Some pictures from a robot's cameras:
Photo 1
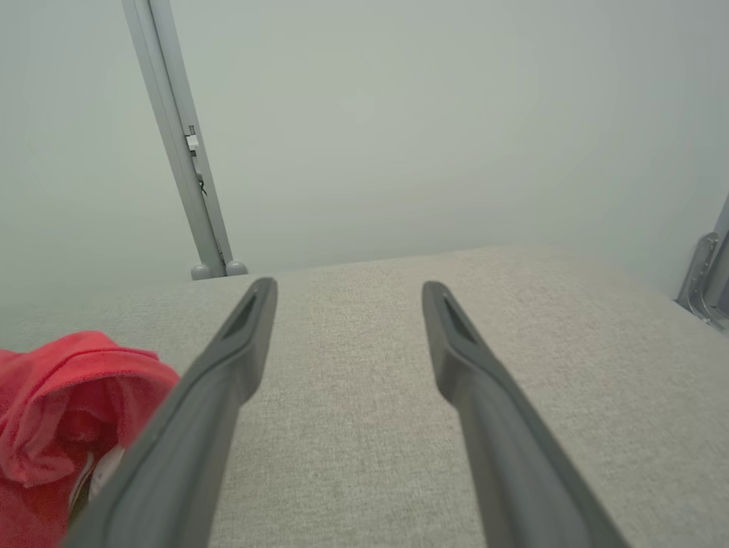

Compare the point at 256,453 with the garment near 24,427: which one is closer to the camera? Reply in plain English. The nearer one is the garment near 24,427.
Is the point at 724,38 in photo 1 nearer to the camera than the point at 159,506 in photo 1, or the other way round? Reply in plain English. The point at 159,506 in photo 1 is nearer the lens.
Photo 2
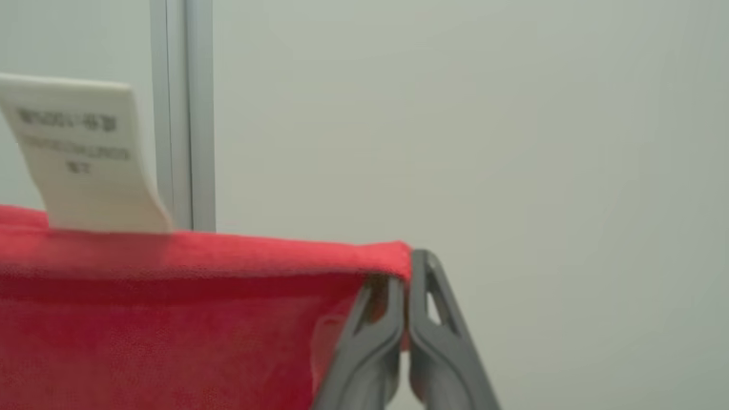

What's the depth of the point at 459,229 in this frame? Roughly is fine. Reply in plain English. Depth: 55 cm.
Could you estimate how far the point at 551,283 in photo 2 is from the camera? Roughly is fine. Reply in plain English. It's roughly 55 cm from the lens.
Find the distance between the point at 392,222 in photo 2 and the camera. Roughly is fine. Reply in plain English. About 56 cm.
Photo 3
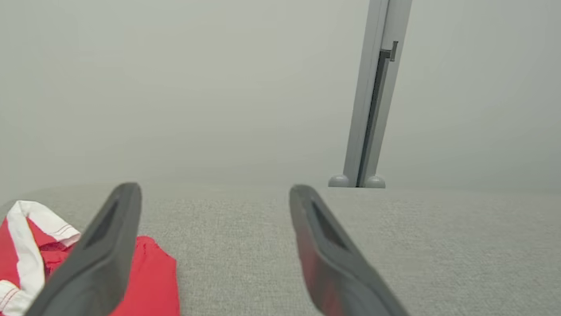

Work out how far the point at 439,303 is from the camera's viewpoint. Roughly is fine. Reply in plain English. Roughly 31 cm.
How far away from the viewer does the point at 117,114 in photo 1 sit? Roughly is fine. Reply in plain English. Around 58 cm.
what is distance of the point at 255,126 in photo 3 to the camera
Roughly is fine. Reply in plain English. The depth is 77 cm.
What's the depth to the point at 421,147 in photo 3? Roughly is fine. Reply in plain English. About 80 cm.
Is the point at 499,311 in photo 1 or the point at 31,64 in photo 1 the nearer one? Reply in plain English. The nearer one is the point at 499,311 in photo 1.
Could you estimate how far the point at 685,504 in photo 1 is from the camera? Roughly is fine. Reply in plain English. That's 19 cm.
